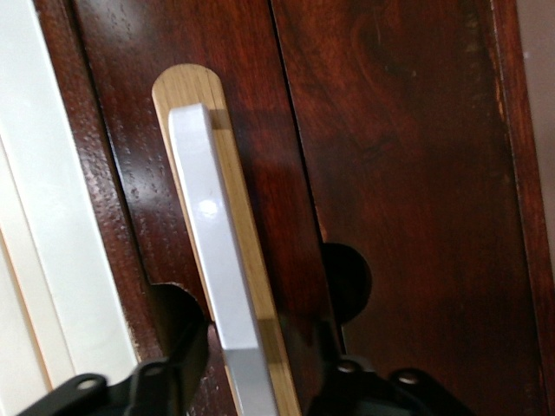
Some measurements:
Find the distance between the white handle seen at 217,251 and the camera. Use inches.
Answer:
About 4.8 in from the camera.
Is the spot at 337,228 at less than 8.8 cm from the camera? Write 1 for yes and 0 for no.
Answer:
0
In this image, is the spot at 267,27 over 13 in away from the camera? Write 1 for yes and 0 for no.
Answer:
0
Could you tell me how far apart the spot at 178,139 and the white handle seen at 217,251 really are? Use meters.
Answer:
0.042 m or so.
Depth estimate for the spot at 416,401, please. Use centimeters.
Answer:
The camera is 9.5 cm from the spot at 416,401.
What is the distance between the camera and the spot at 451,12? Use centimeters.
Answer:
14.8 cm, roughly.
